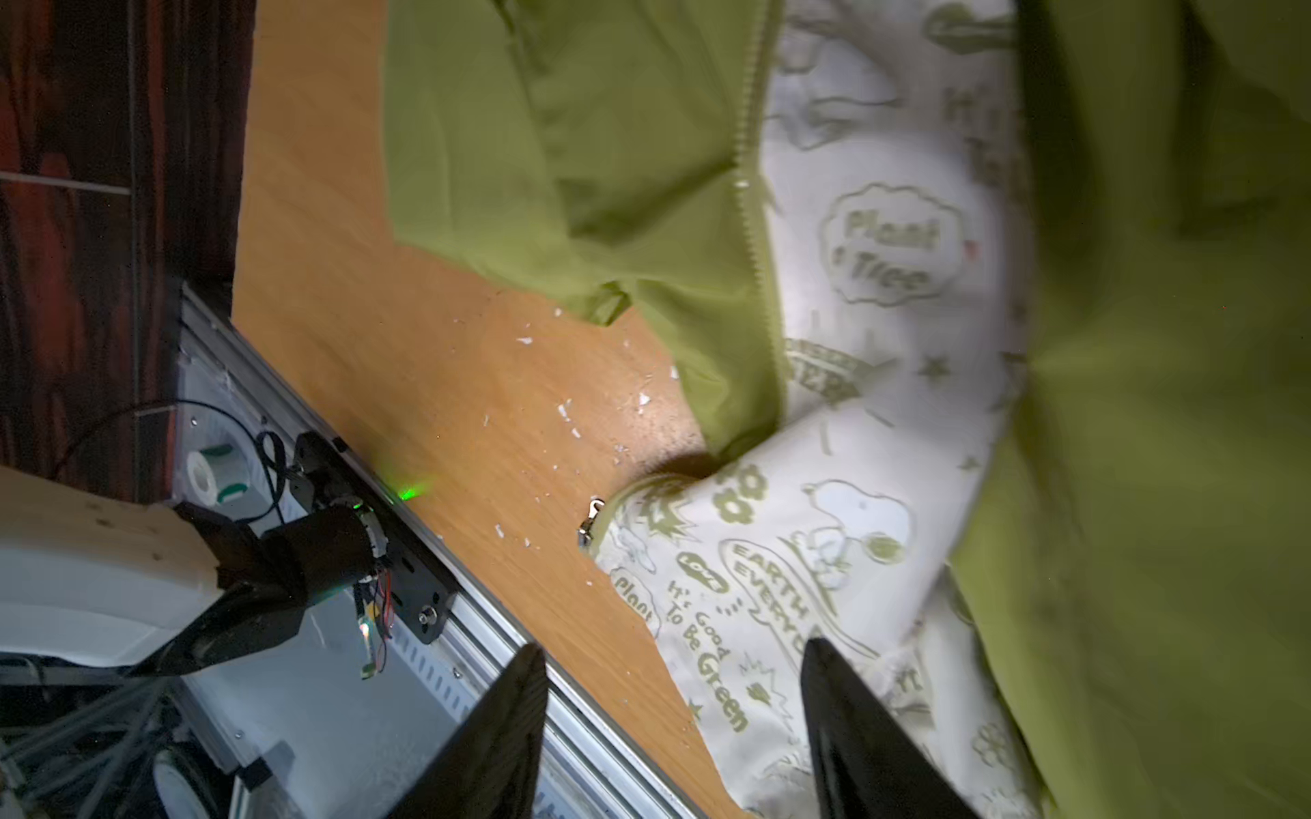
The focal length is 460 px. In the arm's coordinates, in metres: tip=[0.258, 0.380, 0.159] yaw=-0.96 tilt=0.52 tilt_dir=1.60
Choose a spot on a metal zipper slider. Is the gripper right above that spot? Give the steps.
Metal zipper slider: pixel (589, 521)
Spot straight below the gripper: (762, 508)
Gap right in the picture ≈ -0.121 m
Gap up in the picture ≈ -0.054 m
Picture right, in the arm's axes = (cos(yaw), sin(yaw)) = (cos(-0.96), sin(-0.96)) = (0.574, -0.819)
Picture up, in the arm's axes = (-sin(yaw), cos(yaw)) = (0.819, 0.574)
Move = gap right * picture right + gap up * picture up = -0.121 * (0.574, -0.819) + (-0.054) * (0.819, 0.574) = (-0.114, 0.068) m
Target = tip + move = (0.258, 0.380) + (-0.114, 0.068) = (0.144, 0.448) m
Length of the move = sqrt((-0.114)^2 + 0.068^2) = 0.133 m
Lined up (within 0.02 m)? 0.133 >= 0.02, so no
